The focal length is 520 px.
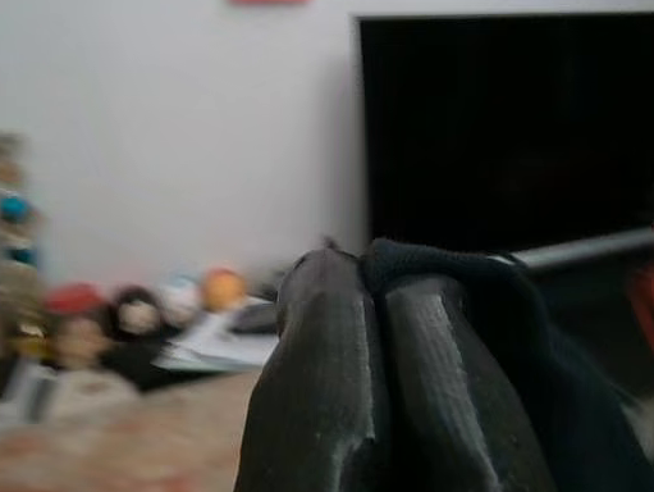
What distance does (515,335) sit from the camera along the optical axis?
0.320 ft

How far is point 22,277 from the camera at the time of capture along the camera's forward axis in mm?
997

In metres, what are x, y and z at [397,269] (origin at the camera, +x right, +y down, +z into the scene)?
(0.012, 0.004, 0.088)

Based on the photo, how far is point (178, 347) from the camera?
994 millimetres

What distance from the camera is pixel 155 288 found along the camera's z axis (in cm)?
116.1

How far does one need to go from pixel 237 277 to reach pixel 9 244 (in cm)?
46.1

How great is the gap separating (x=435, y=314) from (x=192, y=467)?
49.6 cm

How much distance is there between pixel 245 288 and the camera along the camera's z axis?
1.200 m

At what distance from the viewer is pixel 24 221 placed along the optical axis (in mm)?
1037

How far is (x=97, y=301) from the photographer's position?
0.998 meters

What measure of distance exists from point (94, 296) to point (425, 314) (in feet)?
3.376

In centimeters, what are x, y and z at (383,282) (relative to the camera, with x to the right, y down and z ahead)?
(0.9, 0.6, 8.5)

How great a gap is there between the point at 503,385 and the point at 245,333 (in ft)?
3.145

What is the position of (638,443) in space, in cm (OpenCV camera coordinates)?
(6.6, 4.2, 11.1)

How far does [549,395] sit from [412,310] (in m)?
0.045

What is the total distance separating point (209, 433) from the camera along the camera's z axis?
1.797 feet

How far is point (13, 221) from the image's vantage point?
3.338 ft

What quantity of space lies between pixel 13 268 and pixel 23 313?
0.289 ft
